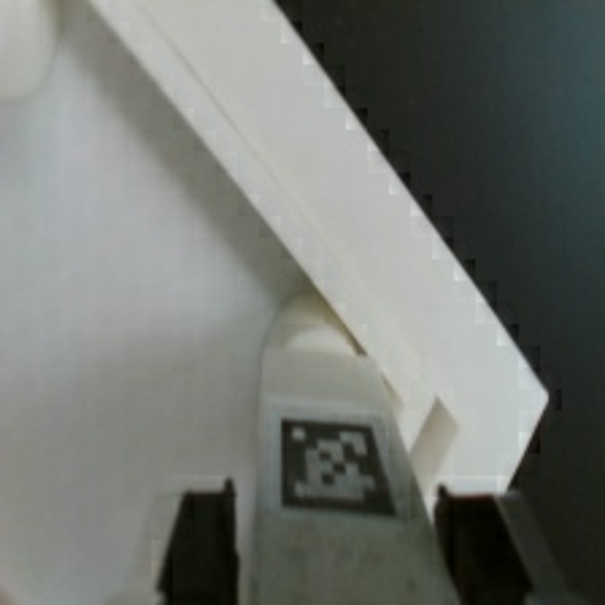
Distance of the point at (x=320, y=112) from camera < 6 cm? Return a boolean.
false
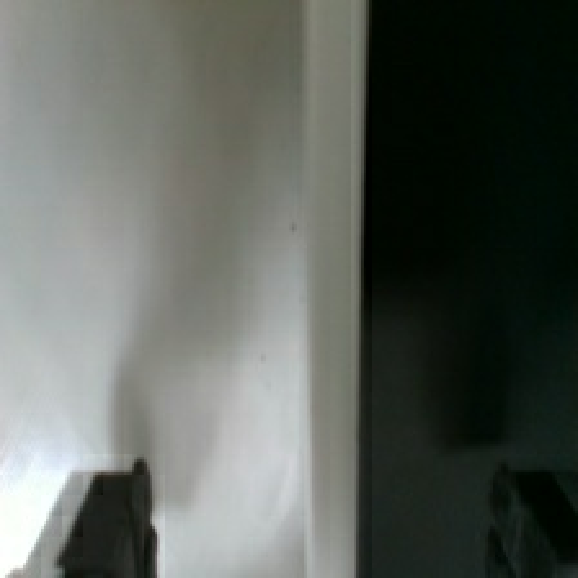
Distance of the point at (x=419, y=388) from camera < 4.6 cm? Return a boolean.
false
